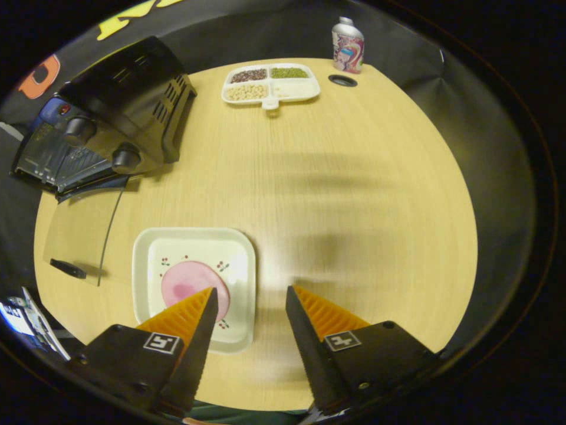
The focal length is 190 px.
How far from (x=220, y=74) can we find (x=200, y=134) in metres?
0.24

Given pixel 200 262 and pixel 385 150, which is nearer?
pixel 200 262

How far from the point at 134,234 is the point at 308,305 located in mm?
242

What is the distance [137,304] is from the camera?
0.15m

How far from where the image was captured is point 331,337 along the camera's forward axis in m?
0.07

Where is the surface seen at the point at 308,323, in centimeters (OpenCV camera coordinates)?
(1.8, 7.1, 9.1)

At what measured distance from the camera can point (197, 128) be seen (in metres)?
0.25

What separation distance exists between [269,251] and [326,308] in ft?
0.31

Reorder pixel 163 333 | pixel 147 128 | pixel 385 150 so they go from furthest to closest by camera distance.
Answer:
pixel 385 150 > pixel 147 128 > pixel 163 333

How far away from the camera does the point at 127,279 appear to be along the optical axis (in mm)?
180

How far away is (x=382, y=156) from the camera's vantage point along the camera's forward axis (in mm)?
218

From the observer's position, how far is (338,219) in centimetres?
19.5

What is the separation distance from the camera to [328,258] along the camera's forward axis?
18.3 centimetres

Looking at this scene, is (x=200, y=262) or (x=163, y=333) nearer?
(x=163, y=333)

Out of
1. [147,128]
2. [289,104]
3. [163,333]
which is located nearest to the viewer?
[163,333]

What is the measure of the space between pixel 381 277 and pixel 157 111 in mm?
347

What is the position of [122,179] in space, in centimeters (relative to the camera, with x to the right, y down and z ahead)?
(-21.9, -5.6, 19.0)

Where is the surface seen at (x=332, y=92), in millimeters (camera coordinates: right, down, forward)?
(99, -234, 262)

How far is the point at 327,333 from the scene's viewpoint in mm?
79

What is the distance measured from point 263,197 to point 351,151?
0.431 feet

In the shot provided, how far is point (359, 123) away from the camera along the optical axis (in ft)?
0.78

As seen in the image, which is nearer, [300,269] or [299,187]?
[300,269]

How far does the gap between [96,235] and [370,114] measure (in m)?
0.51
